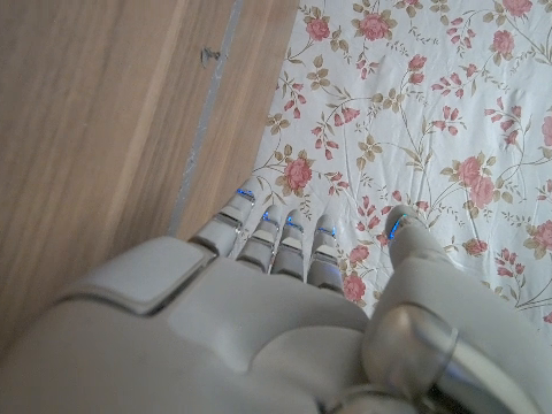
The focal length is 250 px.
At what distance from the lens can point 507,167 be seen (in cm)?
47.9

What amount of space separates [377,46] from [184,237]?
1.672 ft

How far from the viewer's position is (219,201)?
0.355 metres

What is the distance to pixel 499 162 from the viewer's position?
0.481 metres

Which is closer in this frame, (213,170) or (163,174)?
(163,174)

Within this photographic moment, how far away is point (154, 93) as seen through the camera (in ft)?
0.549

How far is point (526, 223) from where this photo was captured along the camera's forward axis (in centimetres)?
46.9

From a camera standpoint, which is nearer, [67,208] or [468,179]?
[67,208]

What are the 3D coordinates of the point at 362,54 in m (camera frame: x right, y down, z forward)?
(0.178, -0.285, 0.513)

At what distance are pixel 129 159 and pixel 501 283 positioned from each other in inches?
25.09

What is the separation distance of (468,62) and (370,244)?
1.299ft

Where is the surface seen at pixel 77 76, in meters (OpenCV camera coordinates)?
(-0.083, -0.050, 0.114)

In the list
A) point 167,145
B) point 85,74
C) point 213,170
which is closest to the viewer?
point 85,74

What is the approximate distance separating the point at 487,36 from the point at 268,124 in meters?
0.477

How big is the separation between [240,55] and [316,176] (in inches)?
10.12

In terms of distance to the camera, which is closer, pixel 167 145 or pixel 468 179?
pixel 167 145

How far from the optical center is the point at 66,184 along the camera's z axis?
123 mm

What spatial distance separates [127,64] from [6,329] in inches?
4.84

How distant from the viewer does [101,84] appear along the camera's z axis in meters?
0.127

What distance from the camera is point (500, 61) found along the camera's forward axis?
0.493 m

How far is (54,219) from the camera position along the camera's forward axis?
0.398ft

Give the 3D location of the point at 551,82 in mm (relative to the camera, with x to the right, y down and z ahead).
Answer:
(555, -232, 481)

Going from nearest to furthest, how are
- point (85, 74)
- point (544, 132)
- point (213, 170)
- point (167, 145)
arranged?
point (85, 74) < point (167, 145) < point (213, 170) < point (544, 132)
